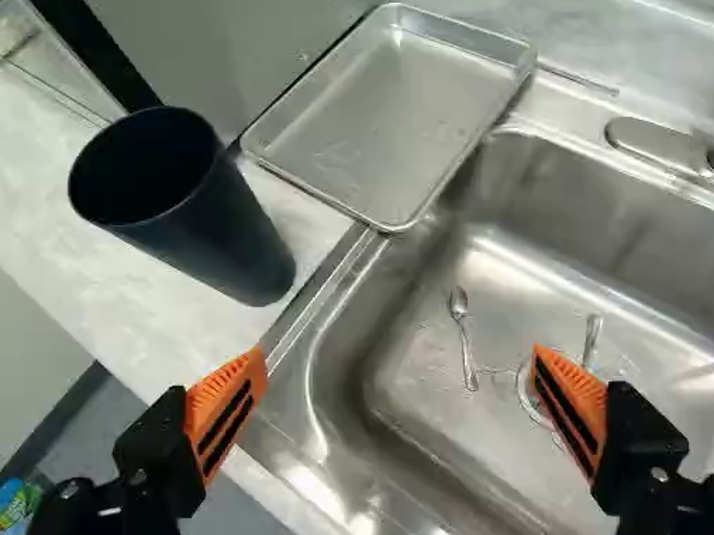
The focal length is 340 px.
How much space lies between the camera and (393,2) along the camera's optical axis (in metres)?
0.471

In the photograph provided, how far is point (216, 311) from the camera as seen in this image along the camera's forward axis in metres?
0.333

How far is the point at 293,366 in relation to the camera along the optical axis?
29.9cm

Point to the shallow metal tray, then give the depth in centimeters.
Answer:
[392,116], 39.9 centimeters

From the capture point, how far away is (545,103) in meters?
0.377

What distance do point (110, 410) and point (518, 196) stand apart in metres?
1.288

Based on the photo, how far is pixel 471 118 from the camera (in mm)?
376

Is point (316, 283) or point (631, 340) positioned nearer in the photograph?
point (316, 283)

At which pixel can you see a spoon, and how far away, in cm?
(465, 337), 48.3 cm

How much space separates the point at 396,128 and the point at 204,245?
0.869 feet

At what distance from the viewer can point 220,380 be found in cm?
14.9

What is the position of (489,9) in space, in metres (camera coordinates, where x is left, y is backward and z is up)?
(-0.166, -0.407, 0.325)

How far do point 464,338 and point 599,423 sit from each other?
0.386 meters

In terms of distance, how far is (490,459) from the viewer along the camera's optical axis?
1.371 ft

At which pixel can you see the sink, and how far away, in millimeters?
(595, 242), 411 millimeters

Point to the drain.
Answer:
(534, 399)

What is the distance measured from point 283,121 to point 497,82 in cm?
26.3

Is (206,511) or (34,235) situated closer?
(34,235)

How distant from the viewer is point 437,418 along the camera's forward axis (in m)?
0.450

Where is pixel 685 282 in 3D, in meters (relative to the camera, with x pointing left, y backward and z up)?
(-0.411, -0.364, -0.018)
